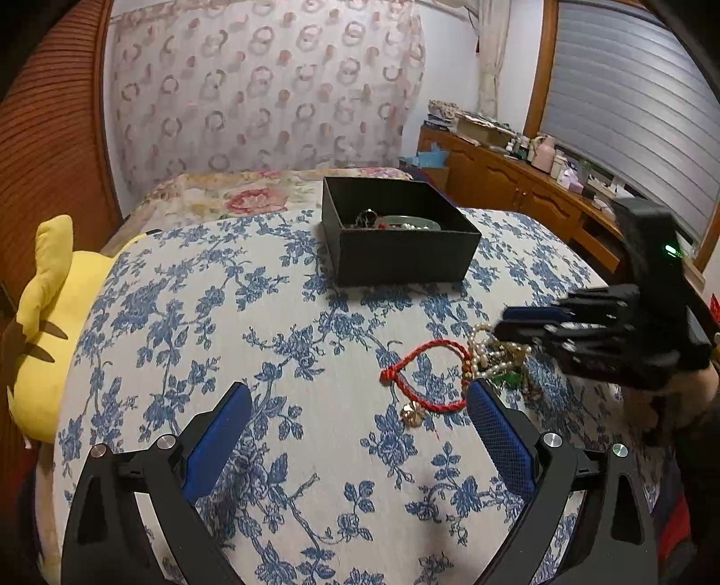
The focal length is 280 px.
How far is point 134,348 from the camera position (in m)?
0.161

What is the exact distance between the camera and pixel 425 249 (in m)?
0.223

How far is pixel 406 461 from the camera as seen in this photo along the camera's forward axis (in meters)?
0.137

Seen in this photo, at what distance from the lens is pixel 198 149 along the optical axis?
1473 millimetres

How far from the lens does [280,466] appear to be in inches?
5.00

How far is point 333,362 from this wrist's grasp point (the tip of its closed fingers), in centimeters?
5.4

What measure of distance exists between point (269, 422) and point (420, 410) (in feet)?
0.299

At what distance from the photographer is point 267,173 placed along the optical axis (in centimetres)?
119.3

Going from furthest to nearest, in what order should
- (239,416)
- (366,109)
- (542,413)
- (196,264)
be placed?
(366,109)
(196,264)
(542,413)
(239,416)

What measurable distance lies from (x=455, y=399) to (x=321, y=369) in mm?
91

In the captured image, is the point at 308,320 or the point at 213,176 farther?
the point at 213,176

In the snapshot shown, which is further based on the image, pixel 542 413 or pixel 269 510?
pixel 542 413

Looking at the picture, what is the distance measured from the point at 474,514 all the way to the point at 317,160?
7.180ft

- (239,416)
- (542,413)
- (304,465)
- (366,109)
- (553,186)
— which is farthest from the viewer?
(366,109)

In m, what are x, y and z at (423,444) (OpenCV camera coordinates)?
(0.037, 0.081, 0.145)

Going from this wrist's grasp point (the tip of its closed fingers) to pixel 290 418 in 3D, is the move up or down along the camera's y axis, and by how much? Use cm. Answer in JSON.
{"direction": "down", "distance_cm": 3.1}

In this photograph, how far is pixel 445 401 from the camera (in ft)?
0.548

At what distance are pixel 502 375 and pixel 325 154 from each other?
2.103 metres

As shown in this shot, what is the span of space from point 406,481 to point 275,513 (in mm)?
72

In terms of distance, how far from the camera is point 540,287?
0.277 meters

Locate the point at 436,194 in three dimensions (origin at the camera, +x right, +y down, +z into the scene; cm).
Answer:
(8.8, -12.8, 29.0)

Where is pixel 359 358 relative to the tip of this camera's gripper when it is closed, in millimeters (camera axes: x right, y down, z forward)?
(0, 1, 55)

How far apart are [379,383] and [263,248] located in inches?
7.20

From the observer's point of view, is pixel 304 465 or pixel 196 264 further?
pixel 196 264

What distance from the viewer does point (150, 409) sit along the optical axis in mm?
132

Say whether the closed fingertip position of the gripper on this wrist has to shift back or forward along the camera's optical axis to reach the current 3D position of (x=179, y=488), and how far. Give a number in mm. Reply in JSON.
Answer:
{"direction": "back", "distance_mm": 84}

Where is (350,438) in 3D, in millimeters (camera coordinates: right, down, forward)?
(-5, 75, 144)
